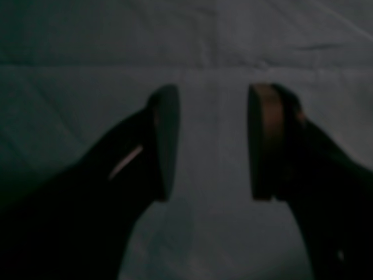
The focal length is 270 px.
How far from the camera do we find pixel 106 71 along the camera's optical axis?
0.197 meters

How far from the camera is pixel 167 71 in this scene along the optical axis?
193 mm

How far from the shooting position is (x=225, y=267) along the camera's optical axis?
196mm

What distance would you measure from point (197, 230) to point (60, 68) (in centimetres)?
14.9

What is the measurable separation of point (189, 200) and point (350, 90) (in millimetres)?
142

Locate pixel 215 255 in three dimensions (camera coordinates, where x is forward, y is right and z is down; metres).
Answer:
(0.196, 0.022, 0.083)

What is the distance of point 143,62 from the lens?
0.194 metres

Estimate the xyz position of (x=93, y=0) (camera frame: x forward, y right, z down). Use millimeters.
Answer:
(195, -65, -98)

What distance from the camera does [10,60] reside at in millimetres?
201

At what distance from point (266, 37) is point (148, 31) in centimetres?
8.4

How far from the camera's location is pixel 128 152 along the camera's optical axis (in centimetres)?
8.2

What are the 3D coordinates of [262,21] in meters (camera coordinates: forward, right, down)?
(0.185, 0.055, -0.085)

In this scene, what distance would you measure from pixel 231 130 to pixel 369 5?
0.138 m

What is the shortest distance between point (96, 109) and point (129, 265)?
0.370 ft

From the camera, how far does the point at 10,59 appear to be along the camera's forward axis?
201 millimetres

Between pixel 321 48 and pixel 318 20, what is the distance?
0.067 feet

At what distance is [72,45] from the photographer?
198 millimetres

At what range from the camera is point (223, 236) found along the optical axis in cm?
19.5
